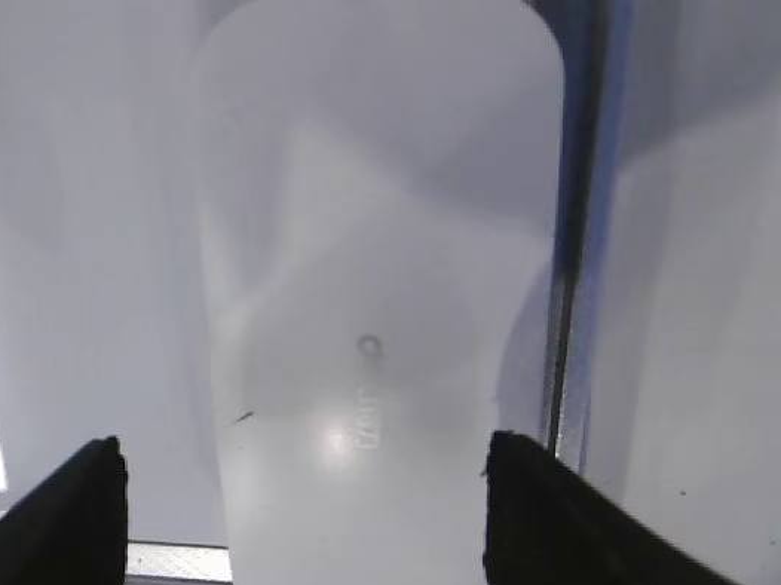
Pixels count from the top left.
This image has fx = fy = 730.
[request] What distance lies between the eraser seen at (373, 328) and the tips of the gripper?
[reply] Looks like 32 millimeters.
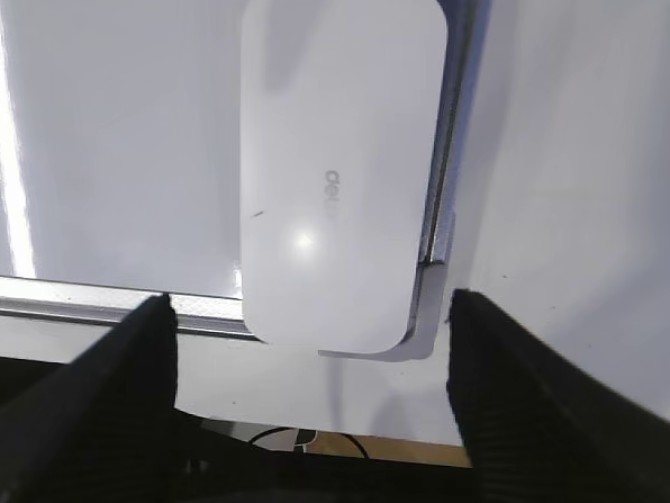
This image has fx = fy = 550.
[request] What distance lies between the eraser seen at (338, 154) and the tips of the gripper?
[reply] Looks like 74 millimeters.
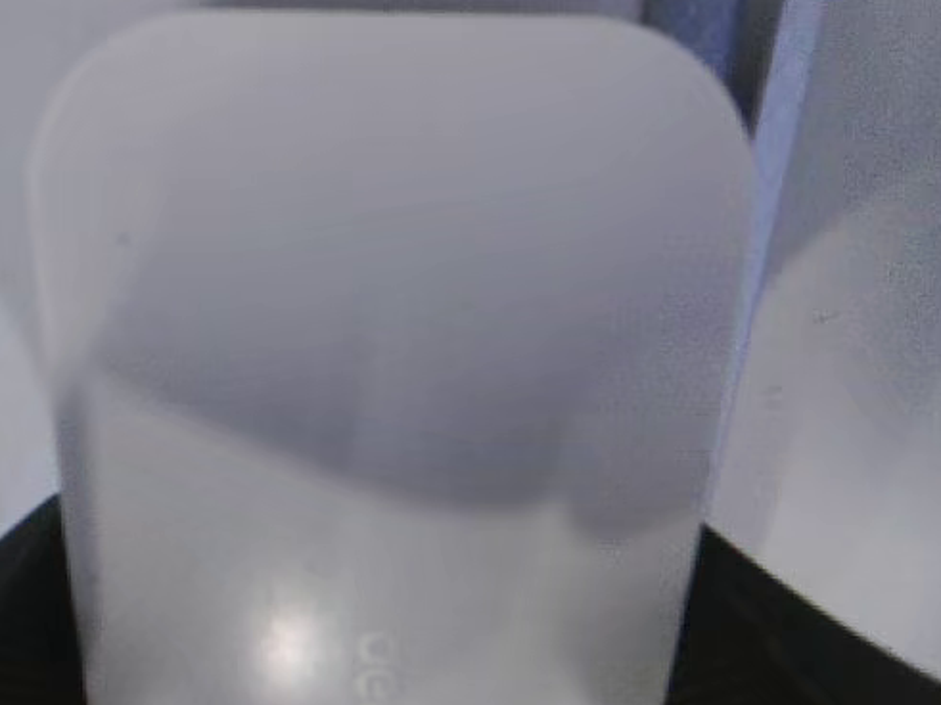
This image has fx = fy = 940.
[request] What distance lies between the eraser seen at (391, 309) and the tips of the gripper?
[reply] Looks like 44 millimeters.
